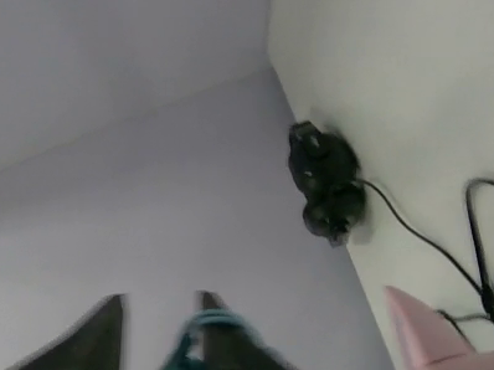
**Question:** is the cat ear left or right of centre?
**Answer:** right

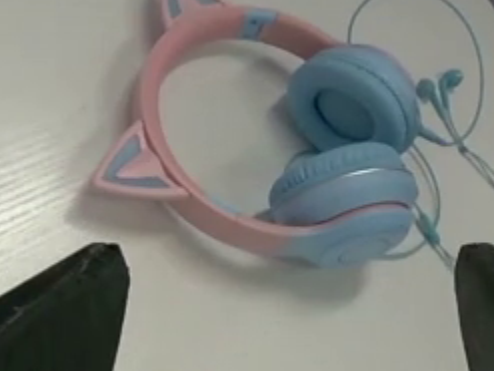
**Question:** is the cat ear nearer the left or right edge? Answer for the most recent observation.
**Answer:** left

